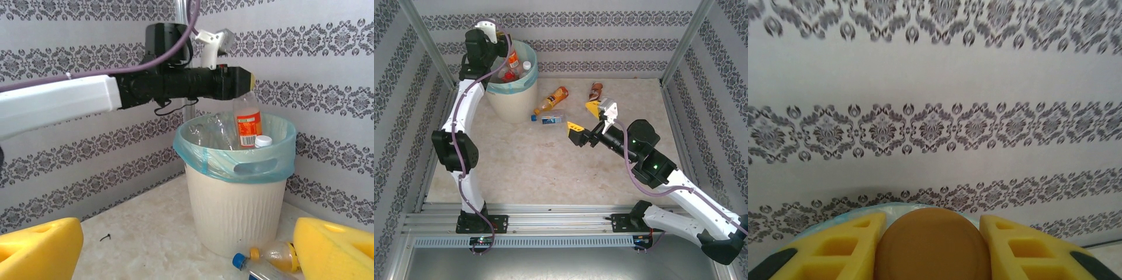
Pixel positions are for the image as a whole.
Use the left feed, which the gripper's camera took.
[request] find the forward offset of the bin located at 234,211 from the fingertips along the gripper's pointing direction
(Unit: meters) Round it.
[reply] 0.30m forward.
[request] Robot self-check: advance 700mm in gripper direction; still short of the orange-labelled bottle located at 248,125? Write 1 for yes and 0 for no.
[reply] 0
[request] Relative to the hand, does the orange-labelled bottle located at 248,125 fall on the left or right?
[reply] For the orange-labelled bottle located at 248,125, it's right.
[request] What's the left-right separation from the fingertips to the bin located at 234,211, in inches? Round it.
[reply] For the bin located at 234,211: 4in to the right.
